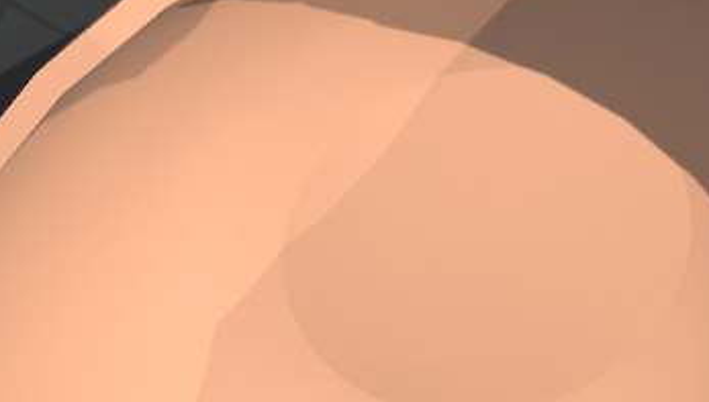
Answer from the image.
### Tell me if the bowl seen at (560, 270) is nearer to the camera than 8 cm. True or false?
false

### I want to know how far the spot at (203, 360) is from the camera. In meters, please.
0.196 m

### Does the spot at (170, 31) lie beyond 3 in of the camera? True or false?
true

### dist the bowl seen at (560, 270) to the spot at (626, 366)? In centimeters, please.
2.2 cm

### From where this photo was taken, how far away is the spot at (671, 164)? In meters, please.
0.192 m

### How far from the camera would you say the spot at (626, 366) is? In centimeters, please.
20.9 cm

